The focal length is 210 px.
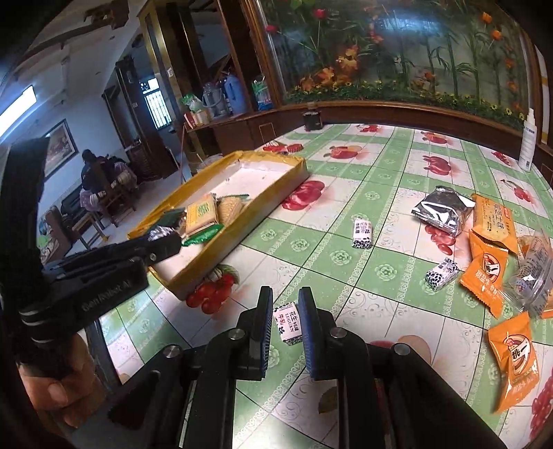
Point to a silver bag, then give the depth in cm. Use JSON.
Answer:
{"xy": [444, 209], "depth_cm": 20.0}

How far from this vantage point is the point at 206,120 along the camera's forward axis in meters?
1.673

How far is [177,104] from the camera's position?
171.6 cm

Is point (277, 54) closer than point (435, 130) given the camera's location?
No

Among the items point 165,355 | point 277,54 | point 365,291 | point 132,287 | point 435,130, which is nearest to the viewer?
point 165,355

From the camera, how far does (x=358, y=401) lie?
0.149 feet

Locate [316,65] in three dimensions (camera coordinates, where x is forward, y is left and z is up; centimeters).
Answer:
(103.1, -21.8, 111.4)

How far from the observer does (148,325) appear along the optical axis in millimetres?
205

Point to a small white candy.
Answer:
(288, 322)

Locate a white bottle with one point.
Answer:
(529,145)

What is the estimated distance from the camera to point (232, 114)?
1552 mm

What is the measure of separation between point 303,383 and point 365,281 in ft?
0.364

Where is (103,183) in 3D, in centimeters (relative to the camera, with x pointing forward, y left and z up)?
(210.8, 248.6, 75.7)

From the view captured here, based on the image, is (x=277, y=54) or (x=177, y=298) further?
(x=277, y=54)

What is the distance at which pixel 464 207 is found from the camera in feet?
0.647

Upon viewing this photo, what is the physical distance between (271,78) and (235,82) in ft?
1.081

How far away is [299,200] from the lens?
32.1 cm

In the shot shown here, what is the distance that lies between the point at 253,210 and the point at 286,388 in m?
0.215

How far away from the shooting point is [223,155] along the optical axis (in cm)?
177.0

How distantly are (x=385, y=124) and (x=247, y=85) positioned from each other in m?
1.054
